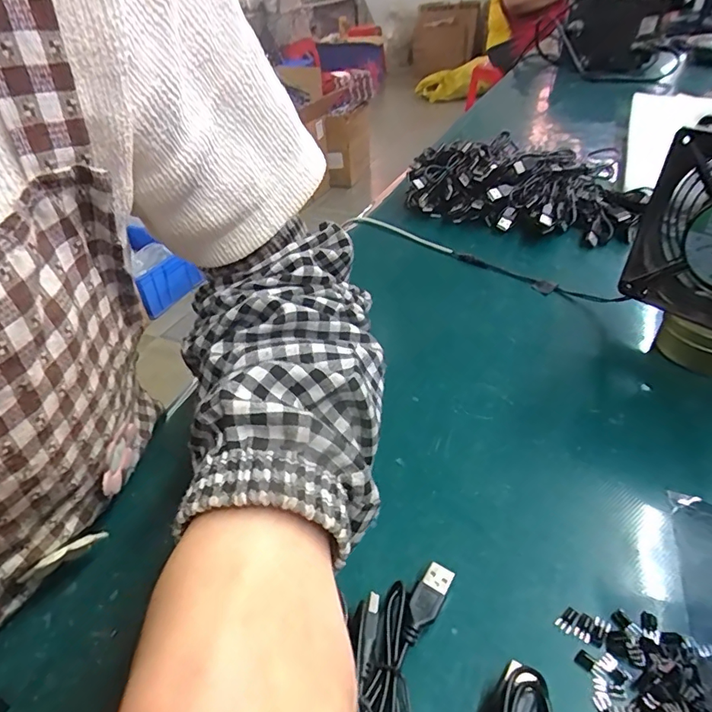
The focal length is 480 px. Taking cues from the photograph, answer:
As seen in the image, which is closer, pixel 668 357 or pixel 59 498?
pixel 59 498

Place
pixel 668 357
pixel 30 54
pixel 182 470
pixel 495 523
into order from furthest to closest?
pixel 668 357 > pixel 182 470 > pixel 495 523 > pixel 30 54

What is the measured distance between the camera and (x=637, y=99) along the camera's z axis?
87.3 cm

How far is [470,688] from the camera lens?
205 mm

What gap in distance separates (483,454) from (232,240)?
19.8cm

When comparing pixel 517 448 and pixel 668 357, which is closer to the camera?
pixel 517 448

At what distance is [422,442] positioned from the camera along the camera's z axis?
314mm

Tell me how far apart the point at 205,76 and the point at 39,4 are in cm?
8.0

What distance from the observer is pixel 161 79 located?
0.665 ft

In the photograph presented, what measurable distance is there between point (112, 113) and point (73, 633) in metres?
0.232

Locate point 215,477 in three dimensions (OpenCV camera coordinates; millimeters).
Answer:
(-52, 46, 178)

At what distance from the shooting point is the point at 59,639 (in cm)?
22.3

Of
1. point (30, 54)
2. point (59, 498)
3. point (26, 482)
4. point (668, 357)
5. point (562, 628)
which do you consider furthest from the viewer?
point (668, 357)

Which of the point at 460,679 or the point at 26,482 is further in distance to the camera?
the point at 460,679

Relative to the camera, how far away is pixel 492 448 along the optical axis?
0.306 meters

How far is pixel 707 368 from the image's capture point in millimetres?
346

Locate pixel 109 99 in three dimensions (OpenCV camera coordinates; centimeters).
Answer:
(-9.1, -9.5, 18.0)

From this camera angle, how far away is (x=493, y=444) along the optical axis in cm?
30.9

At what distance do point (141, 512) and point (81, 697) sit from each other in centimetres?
9.4

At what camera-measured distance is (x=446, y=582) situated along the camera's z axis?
0.757 feet

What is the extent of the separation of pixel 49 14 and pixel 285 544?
7.41 inches

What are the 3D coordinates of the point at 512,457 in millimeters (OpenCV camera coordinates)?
(97, 63, 301)

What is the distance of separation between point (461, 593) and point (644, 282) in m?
0.260
